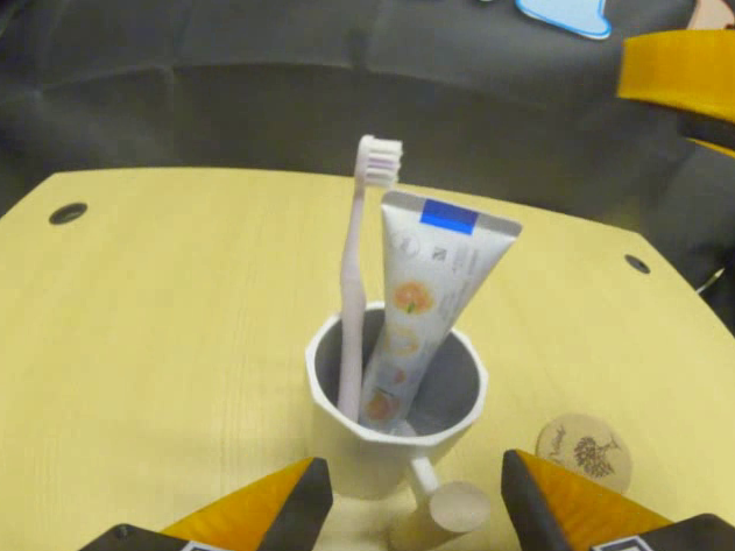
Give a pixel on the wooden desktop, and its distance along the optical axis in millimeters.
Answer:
(136, 345), 256 millimeters

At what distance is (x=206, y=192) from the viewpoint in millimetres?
477

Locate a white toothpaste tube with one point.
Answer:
[425,292]

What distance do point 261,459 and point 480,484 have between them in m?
0.147

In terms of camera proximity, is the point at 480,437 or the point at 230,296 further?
the point at 230,296

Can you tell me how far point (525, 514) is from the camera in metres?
0.090

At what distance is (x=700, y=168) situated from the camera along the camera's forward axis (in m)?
0.461

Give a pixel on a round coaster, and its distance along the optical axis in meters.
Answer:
(586,451), 0.227 meters

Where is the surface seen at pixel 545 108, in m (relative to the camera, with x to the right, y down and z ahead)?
(0.272, -0.314, 0.495)

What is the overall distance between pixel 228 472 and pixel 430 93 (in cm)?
56.1

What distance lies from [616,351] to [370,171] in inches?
14.16

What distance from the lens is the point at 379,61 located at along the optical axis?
457 millimetres

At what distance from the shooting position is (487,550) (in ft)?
0.534

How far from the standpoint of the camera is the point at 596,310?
1.282 feet

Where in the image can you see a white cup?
[383, 426]

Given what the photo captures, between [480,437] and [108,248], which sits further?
[108,248]

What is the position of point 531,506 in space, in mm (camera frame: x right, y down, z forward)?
(50, 83, 89)

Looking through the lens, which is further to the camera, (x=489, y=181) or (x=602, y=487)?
(x=489, y=181)

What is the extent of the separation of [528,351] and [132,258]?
0.417 metres

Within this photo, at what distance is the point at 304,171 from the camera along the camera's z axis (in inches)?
22.41

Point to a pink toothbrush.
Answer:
(355,263)

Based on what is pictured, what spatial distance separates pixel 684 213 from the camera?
53.5 cm
